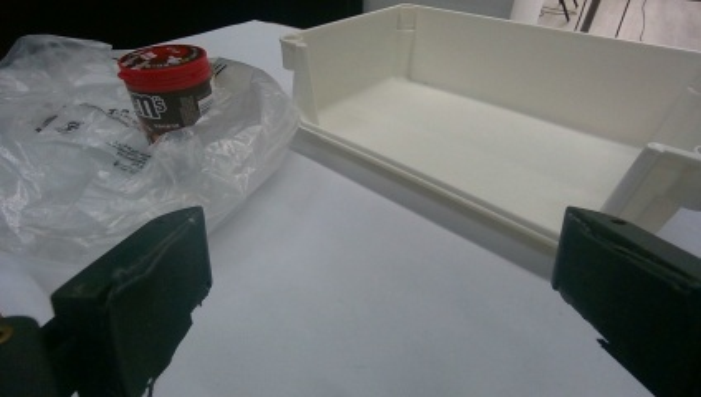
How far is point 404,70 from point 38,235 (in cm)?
37.5

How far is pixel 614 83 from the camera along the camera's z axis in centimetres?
31.0

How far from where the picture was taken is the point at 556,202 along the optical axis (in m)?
0.257

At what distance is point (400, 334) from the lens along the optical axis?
0.182 meters

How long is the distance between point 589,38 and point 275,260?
321 mm

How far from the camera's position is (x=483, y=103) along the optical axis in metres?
0.386

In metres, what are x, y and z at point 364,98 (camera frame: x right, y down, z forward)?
(0.016, -0.108, 0.391)

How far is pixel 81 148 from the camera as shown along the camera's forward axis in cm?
29.9

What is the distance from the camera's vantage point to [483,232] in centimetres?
23.7

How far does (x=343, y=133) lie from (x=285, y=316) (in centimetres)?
19.1

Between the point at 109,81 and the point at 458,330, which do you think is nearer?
the point at 458,330

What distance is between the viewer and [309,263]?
21.5cm

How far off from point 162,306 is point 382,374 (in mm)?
128

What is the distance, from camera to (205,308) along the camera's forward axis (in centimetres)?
18.9

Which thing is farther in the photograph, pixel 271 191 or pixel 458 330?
pixel 271 191

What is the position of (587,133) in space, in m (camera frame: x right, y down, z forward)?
(0.224, -0.061, 0.336)

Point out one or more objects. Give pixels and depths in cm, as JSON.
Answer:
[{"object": "empty white tray", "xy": [496, 131], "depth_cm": 33.8}, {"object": "tub", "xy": [169, 88], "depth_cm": 26.3}]

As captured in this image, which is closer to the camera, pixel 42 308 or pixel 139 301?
pixel 139 301
